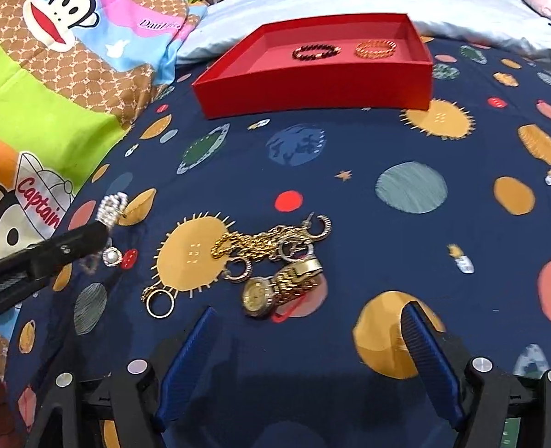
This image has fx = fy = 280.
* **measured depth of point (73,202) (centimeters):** 31.3
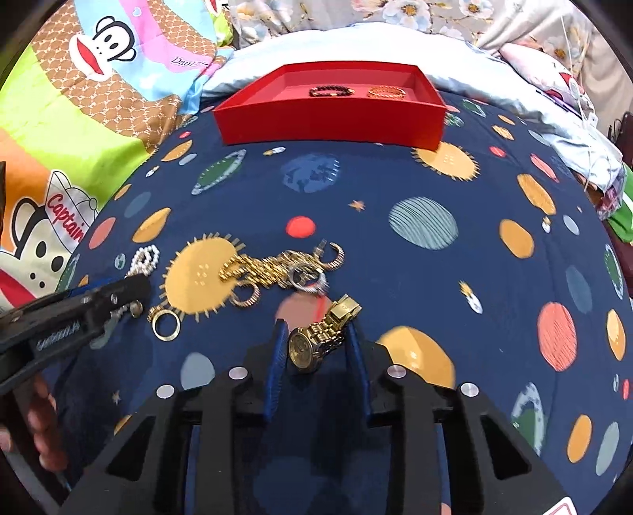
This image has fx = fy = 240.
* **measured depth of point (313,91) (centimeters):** 32.5
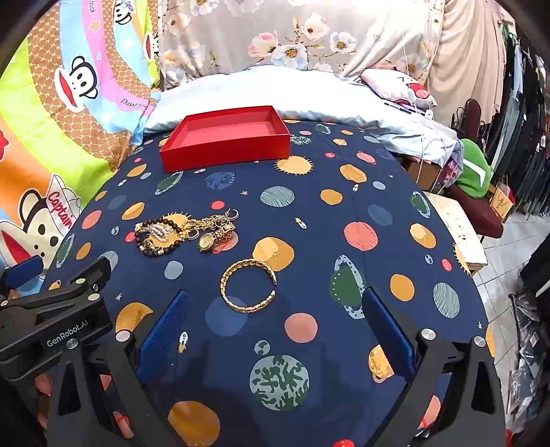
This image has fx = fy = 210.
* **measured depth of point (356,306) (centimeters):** 19.5
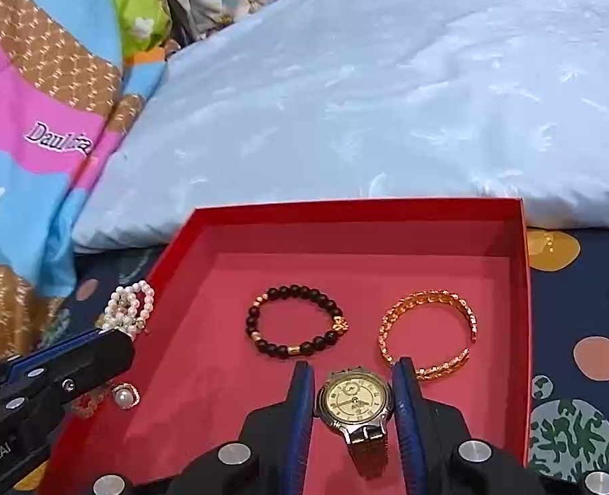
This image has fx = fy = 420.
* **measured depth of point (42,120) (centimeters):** 49.0
